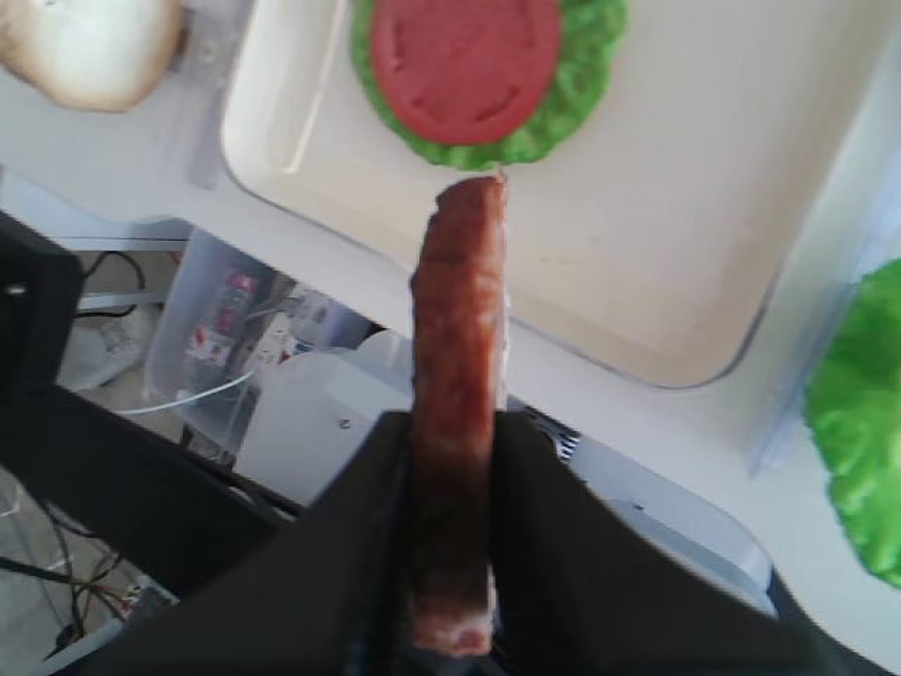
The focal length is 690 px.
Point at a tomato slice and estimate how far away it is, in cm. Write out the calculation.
Pixel: (465, 66)
Edges: (375, 72), (553, 72)
Span in the image = 553 - 375 = 178 px
Real span: about 7.6 cm
Depth = focal length * real span / span in the image = 690 * 7.6 / 178 = 29.5 cm
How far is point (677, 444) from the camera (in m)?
0.289
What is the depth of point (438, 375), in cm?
10.0
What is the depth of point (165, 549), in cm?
41.1
